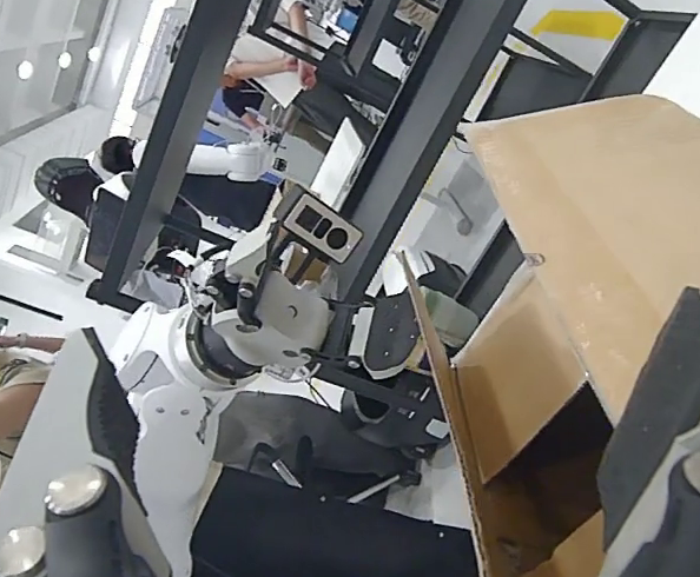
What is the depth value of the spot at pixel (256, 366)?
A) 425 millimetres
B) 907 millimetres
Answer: A) 425 millimetres
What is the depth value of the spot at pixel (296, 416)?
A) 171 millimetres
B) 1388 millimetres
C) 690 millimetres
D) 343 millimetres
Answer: B) 1388 millimetres
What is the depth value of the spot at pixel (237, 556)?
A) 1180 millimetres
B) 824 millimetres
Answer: B) 824 millimetres
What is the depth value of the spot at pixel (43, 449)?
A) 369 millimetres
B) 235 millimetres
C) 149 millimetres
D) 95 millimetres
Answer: D) 95 millimetres
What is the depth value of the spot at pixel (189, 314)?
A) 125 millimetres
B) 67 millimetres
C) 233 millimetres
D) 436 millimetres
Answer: D) 436 millimetres
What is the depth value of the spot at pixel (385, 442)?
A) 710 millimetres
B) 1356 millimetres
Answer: B) 1356 millimetres
